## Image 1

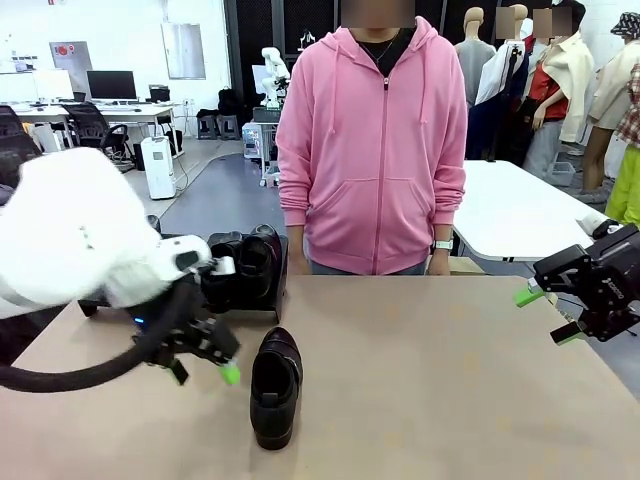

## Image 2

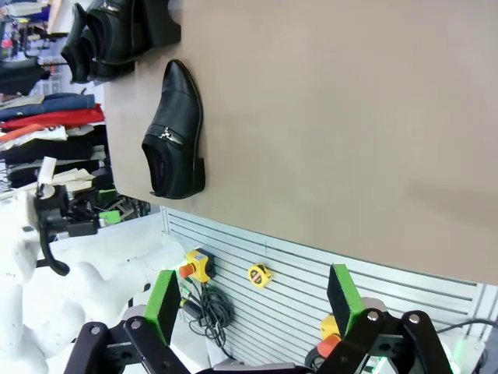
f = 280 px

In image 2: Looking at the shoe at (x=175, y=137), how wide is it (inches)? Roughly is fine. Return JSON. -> {"estimate_in": 4}
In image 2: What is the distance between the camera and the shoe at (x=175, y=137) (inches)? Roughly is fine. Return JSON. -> {"estimate_in": 19}
